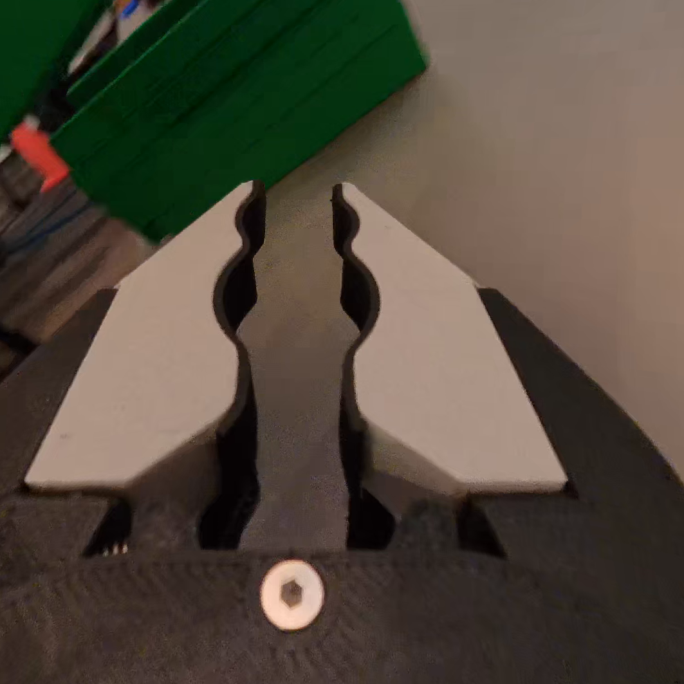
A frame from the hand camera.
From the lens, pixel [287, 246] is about 15.3 inches away.
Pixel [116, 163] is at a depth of 14.5 inches.
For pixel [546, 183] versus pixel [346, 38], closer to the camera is pixel [546, 183].
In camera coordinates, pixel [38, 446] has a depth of 2.7 inches.
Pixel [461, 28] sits 15.7 inches from the camera.
